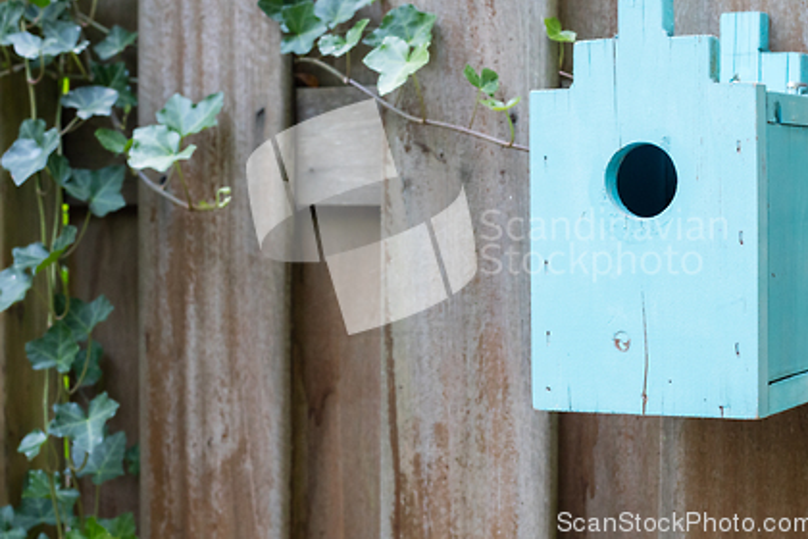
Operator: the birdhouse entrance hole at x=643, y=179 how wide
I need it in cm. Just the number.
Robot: 4.0
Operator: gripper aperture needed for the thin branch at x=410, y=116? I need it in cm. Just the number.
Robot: 0.4
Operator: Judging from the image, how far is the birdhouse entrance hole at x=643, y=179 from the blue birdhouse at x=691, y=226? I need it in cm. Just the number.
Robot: 10.9
